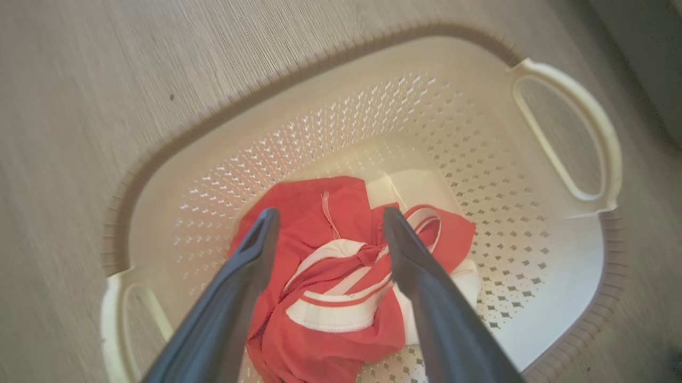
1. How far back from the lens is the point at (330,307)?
~21.1 cm
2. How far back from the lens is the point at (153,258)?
~16.8 cm
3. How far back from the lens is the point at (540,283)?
~20.3 cm
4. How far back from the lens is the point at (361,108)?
~21.9 cm
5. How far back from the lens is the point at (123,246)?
~15.2 cm
